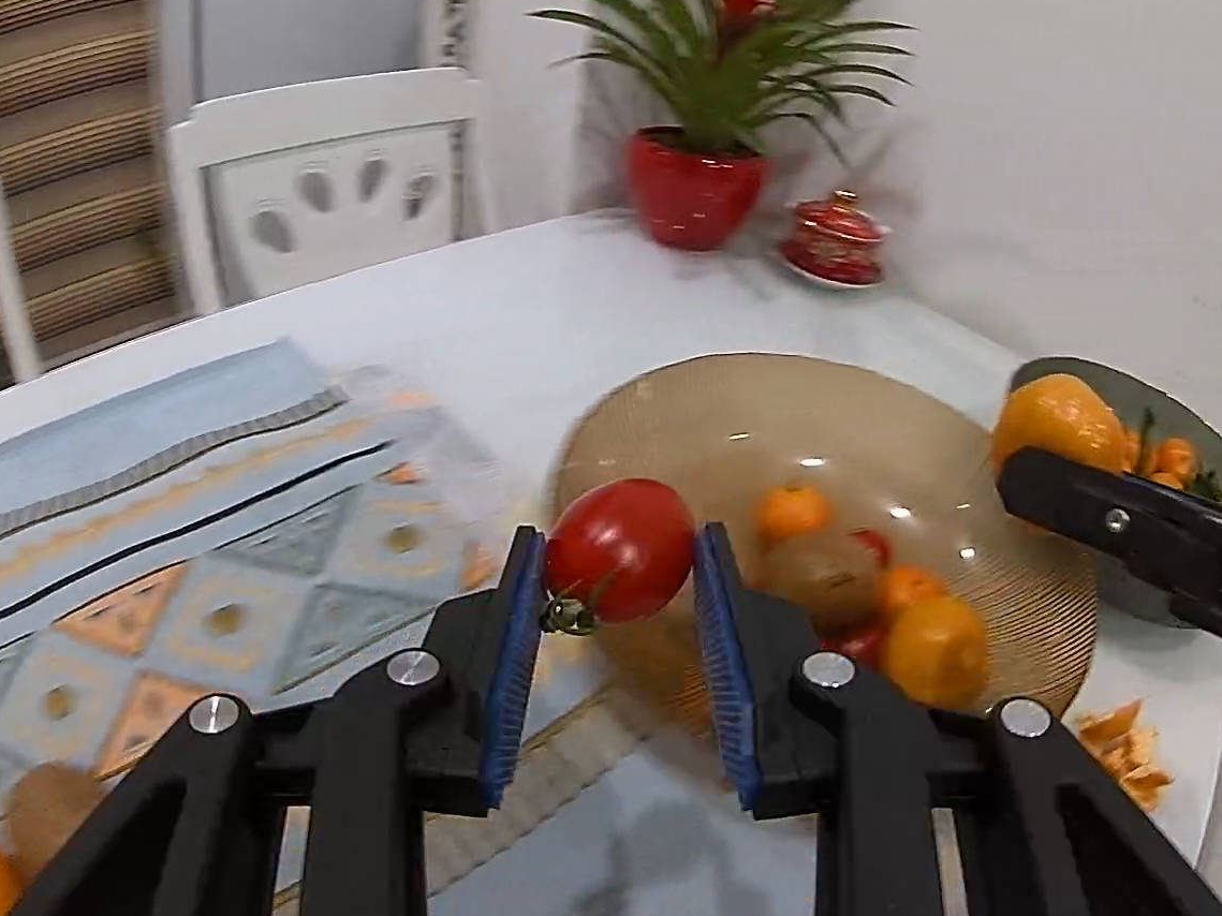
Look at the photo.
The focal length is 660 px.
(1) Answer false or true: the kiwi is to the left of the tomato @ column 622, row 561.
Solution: false
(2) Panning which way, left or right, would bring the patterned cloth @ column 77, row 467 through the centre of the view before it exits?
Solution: left
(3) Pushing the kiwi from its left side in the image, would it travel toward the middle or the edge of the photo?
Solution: the edge
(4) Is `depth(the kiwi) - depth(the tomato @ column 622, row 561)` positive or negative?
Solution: positive
